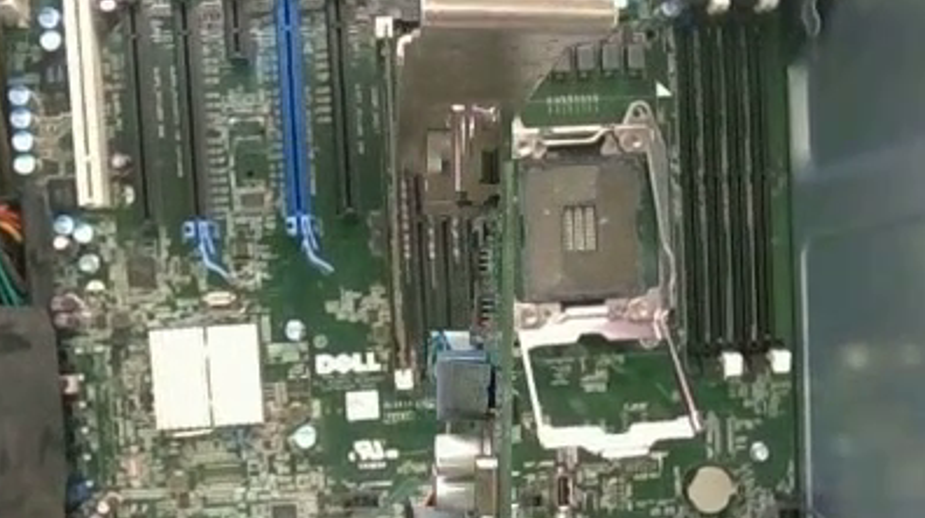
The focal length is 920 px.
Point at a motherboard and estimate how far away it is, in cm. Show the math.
Location: (276, 323)
Edge pixels: (51, 235), (785, 182)
Size in pixels = sqrt((785 - 51)^2 + (235 - 182)^2) = 736 px
Real size ≈ 30.5 cm
Depth = focal length * real size / size in pixels = 920 * 30.5 / 736 = 38.1 cm
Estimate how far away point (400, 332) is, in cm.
37.4
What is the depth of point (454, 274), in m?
0.382
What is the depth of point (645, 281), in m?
0.386
